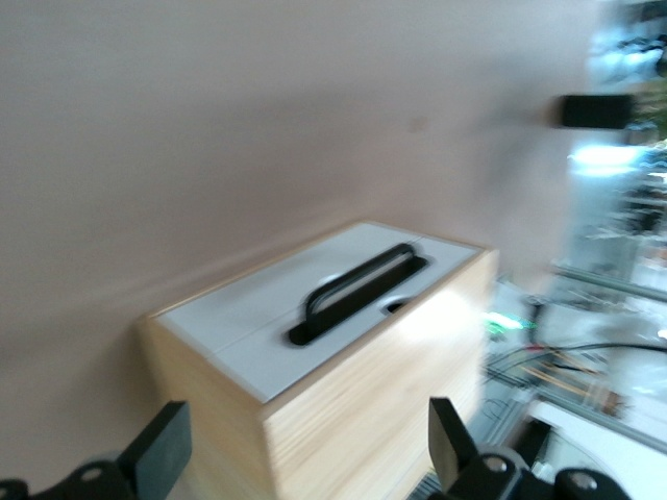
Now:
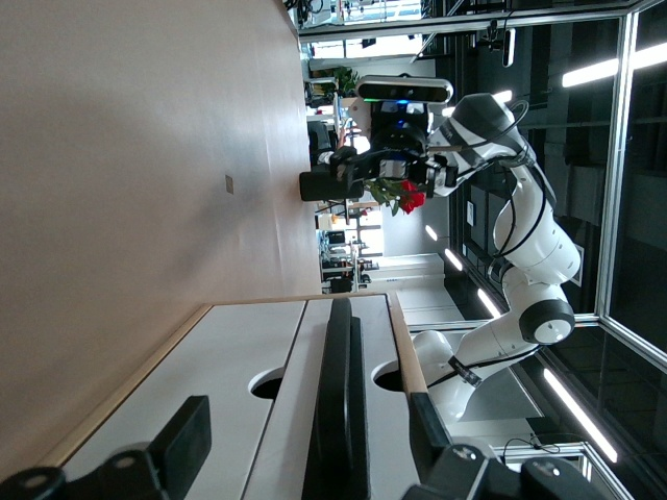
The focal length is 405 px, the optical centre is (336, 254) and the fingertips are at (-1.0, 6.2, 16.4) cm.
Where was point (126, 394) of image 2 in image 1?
[271, 262]
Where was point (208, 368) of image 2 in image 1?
[316, 262]
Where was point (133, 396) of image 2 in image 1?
[274, 265]
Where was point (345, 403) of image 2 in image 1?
[329, 300]
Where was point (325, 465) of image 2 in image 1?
[301, 324]
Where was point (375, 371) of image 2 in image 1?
[393, 298]
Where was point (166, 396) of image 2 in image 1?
[286, 269]
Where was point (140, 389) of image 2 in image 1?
[280, 262]
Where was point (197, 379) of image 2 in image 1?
[306, 266]
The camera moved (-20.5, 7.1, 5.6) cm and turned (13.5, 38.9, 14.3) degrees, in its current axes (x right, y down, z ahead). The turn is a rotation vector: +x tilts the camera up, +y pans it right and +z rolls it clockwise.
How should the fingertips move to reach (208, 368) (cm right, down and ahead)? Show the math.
Same point in image 1: (316, 262)
Lens distortion: small
With the camera's turn undone = (316, 262) rotated by (-13.5, -38.9, -14.3) degrees = (-12, 434)
Shift in x = -12 − 208 = -220 px
Pixels from centre = -12 − 336 = -348 px
Depth = (focal length × move right − pixels from centre × move ahead) ÷ shift = (405 × (-20.5) − (-348) × 5.6) ÷ (-220) = (-8302.5 − (-1948.8)) ÷ (-220) = -6353.7 ÷ (-220) = 28.9 cm
Right of the camera = (x − centre x) × depth ÷ focal length = (208 − 336) × 28.9 ÷ 405 = -9.1 cm
Down from the camera = (y − centre y) × depth ÷ focal length = (368 − 254) × 28.9 ÷ 405 = 8.1 cm
Offset = (right, down, depth) − fingertips = (-9.1, 8.1, 28.9) − (-1.0, 6.2, 16.4) = (-8.1, 1.9, 12.5) cm
Between the fingers? no
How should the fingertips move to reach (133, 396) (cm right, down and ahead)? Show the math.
Same point in image 1: (274, 265)
Lens distortion: small
With the camera's turn undone = (274, 265) rotated by (-13.5, -38.9, -14.3) degrees = (-95, 467)
Shift in x = -95 − 133 = -228 px
Pixels from centre = -95 − 336 = -431 px
Depth = (focal length × move right − pixels from centre × move ahead) ÷ shift = (405 × (-20.5) − (-431) × 5.6) ÷ (-228) = (-8302.5 − (-2413.6)) ÷ (-228) = -5888.9 ÷ (-228) = 25.8 cm
Right of the camera ≈ -13.1 cm
Down from the camera ≈ 9.1 cm
Offset = (right, down, depth) − fingertips = (-13.1, 9.1, 25.8) − (-1.0, 6.2, 16.4) = (-12.1, 2.9, 9.4) cm
Between the fingers? no
